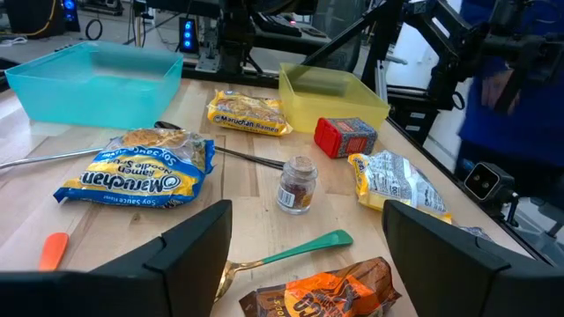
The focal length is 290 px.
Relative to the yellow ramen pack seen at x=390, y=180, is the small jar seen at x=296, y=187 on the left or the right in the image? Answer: left
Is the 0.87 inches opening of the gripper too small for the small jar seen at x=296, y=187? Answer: Yes.
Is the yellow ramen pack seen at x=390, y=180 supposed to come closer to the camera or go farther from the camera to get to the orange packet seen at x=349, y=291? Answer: closer
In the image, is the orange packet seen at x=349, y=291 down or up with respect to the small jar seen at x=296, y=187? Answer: down
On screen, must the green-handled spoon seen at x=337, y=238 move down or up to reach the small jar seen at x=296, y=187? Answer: up
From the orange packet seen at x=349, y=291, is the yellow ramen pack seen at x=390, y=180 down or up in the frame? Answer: up
